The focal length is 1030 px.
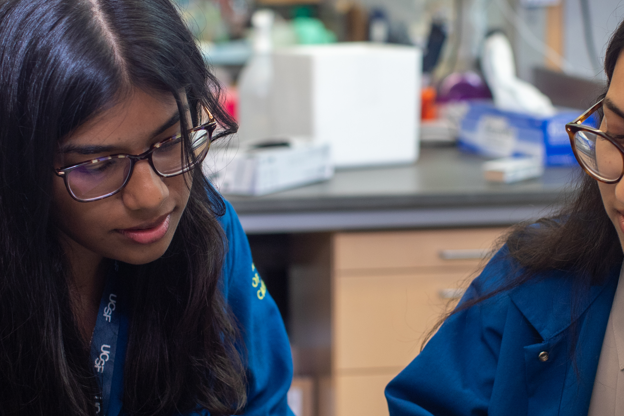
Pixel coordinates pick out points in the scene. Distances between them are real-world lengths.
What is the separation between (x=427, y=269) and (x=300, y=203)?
0.29m

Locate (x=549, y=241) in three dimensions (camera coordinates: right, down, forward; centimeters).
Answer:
(27, 4, 116)

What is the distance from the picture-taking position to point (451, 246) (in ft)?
6.58

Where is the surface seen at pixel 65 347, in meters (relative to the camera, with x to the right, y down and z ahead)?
(-0.25, 0.14, 1.07)

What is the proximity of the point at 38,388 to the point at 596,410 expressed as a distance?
0.59 metres

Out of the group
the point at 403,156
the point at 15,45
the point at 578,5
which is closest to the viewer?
the point at 15,45

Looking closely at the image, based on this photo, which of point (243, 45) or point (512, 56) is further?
point (243, 45)

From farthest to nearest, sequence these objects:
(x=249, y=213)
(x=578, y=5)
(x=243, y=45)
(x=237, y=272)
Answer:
(x=243, y=45), (x=578, y=5), (x=249, y=213), (x=237, y=272)

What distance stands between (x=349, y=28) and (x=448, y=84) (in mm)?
944

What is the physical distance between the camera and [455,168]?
2265 millimetres

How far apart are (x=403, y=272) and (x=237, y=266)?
30.5 inches

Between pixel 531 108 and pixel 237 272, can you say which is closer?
pixel 237 272

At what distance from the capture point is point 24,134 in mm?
969

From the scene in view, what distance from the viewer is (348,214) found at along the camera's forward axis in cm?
197

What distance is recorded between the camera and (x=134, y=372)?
1114 mm

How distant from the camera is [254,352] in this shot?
1.26 m

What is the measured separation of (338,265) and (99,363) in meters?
0.92

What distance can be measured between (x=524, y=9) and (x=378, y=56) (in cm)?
56

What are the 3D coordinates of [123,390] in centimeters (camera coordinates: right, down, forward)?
(-20, 20, 112)

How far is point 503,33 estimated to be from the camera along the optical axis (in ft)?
8.96

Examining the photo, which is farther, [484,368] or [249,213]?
[249,213]

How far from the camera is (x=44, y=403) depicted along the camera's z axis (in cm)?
103

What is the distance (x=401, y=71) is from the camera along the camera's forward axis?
2.30 meters
